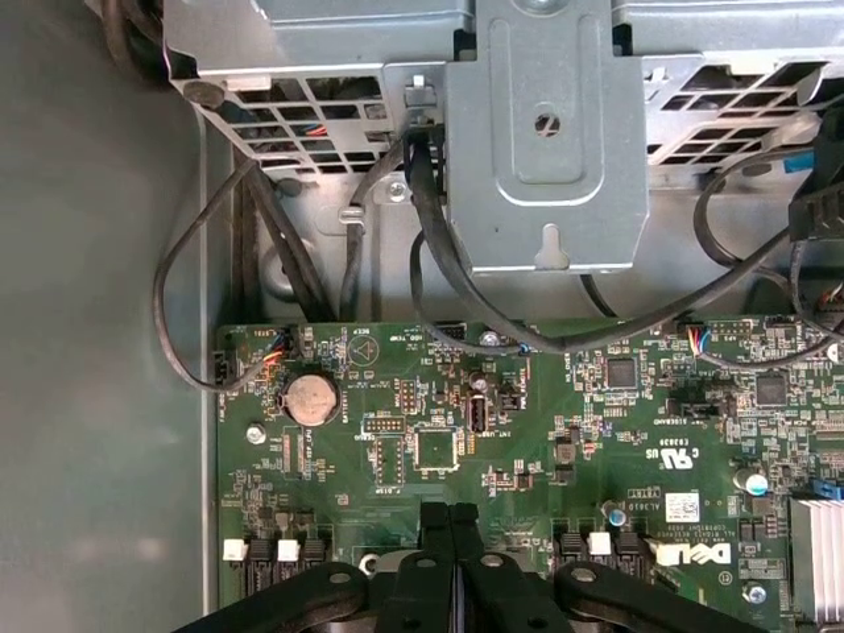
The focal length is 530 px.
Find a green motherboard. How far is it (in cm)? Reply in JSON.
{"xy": [652, 447], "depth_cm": 20.5}
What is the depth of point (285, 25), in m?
0.13
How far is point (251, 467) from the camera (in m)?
0.21
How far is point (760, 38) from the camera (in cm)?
13.0
